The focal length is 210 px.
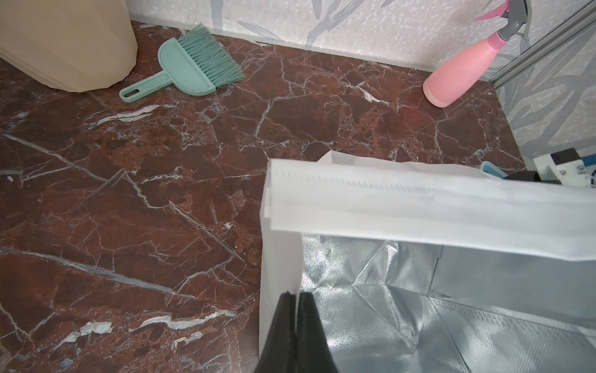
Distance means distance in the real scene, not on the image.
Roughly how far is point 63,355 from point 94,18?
37.0cm

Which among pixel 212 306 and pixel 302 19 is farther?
pixel 302 19

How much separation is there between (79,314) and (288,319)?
32.6 cm

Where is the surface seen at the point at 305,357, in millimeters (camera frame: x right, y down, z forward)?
(3, 48, 62)

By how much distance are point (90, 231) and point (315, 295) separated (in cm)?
31.1

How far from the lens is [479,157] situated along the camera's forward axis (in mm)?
510

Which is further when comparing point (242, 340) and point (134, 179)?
point (134, 179)

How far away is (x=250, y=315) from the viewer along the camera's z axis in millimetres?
292

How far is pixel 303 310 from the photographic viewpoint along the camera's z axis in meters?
0.079

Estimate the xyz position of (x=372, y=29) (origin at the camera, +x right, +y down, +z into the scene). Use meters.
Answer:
(0.176, -0.339, 0.484)

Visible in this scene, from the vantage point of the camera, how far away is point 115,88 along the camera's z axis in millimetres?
339

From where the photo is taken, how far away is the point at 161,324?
0.870 ft

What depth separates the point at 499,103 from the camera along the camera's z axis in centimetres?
59.9

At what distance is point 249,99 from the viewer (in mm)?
395

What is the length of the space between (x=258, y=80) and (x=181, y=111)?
0.504 ft

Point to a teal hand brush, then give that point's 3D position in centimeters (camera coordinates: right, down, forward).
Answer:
[190,71], at (-19.0, -19.1, 37.3)

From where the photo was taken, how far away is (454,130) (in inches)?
20.29

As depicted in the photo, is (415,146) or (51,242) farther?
(415,146)
